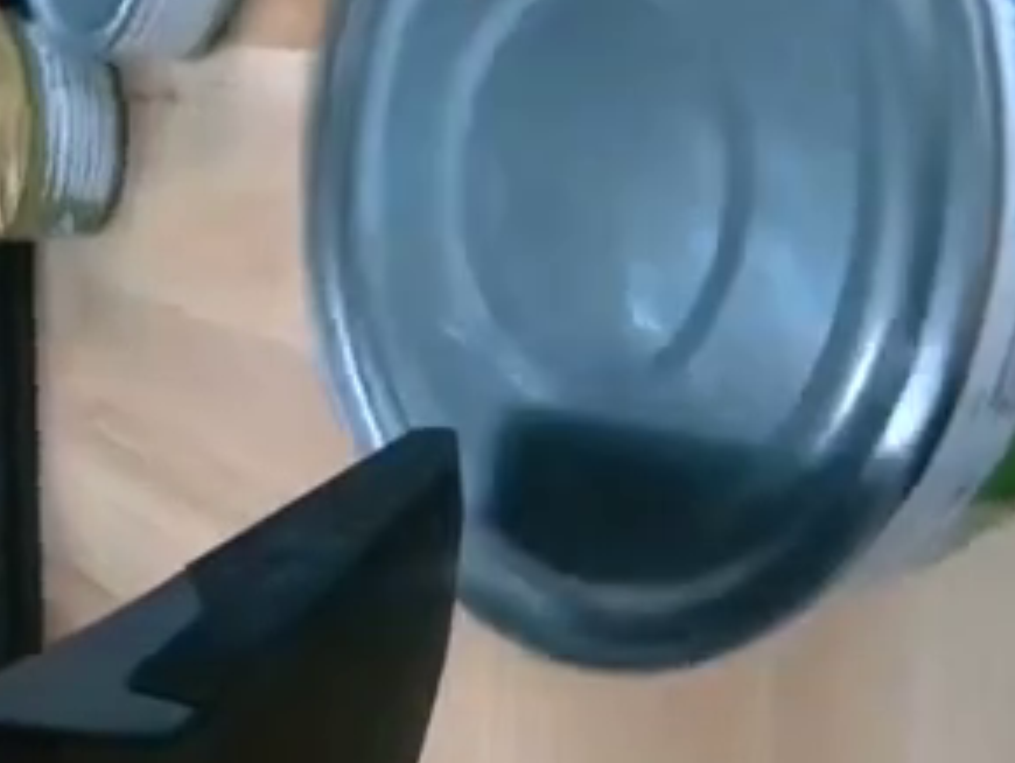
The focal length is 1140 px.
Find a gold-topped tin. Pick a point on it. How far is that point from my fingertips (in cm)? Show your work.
Where the fingertips would meet: at (763, 473), depth ≈ 10.9 cm
Gold-topped tin: at (29, 120), depth ≈ 37.7 cm
Forward = object depth − fingertip depth = 37.7 − 10.9 = 26.8 cm
Right of the fingertips ≈ -21.8 cm
Down from the fingertips ≈ -7.2 cm
Total distance = √(forward² + right² + down²) = √(26.8² + (-21.8)² + (-7.2)²) = 35.3 cm
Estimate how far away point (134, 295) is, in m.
0.402
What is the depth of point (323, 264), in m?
0.130
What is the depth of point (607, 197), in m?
0.106
